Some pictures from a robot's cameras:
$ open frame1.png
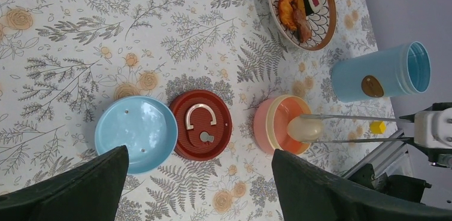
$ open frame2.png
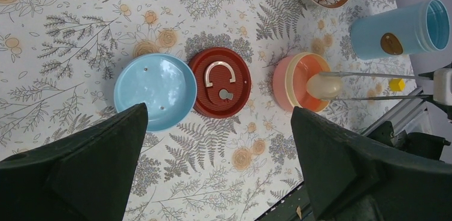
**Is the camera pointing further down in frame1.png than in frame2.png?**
no

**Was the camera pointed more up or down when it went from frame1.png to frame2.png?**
down

